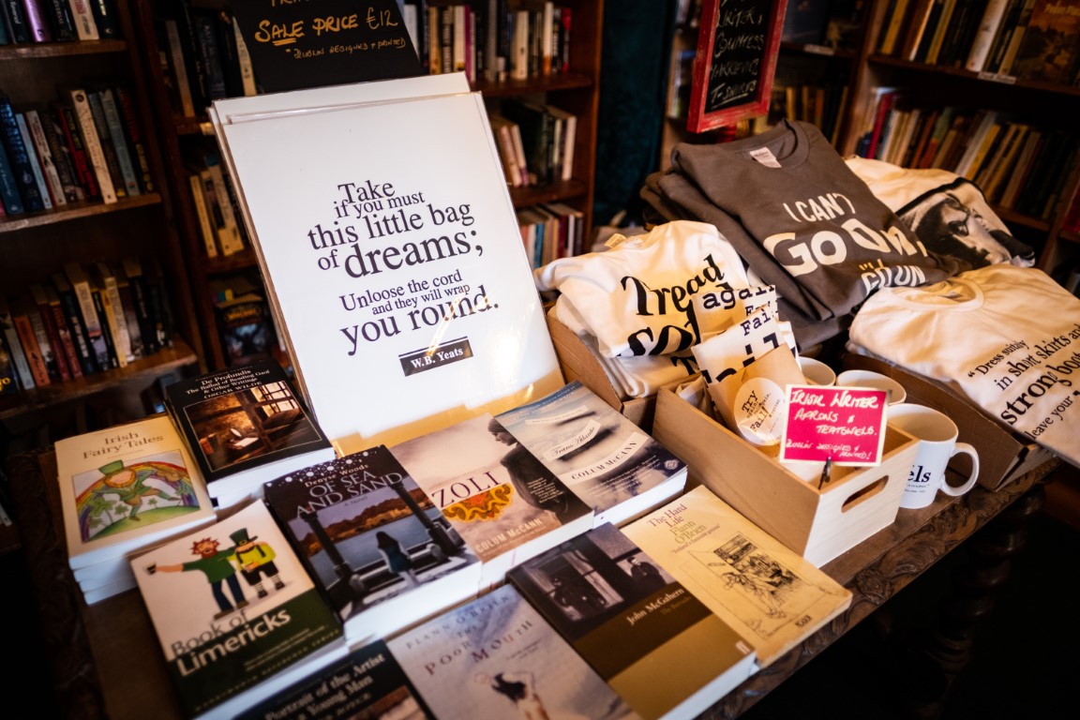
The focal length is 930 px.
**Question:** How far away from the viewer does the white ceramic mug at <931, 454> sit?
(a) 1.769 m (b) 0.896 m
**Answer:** (b) 0.896 m

